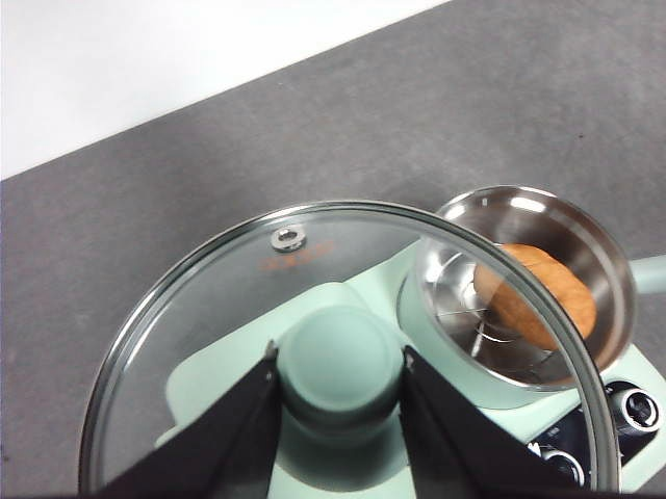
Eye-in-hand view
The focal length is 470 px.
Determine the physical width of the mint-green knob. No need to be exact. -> 0.03 metres
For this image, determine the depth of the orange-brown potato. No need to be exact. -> 0.34 metres
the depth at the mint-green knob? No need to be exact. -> 0.11 metres
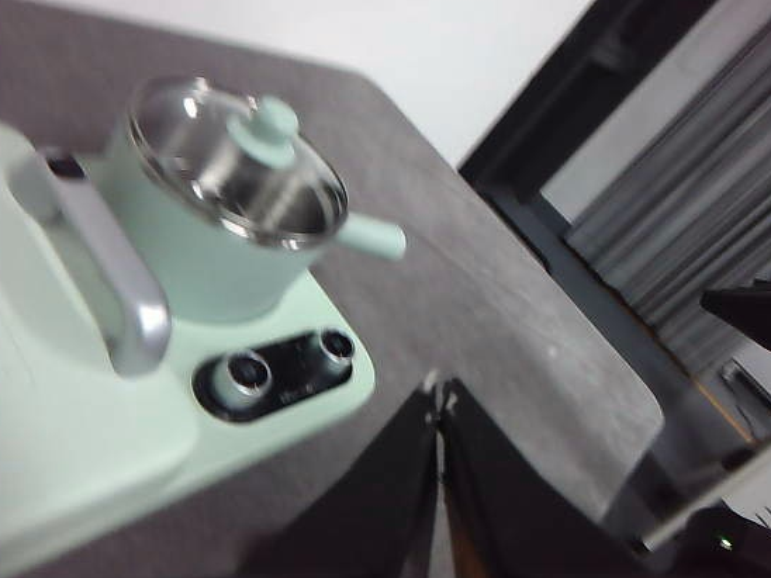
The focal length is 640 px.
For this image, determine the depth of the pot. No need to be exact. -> 0.39 metres
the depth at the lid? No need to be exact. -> 0.41 metres
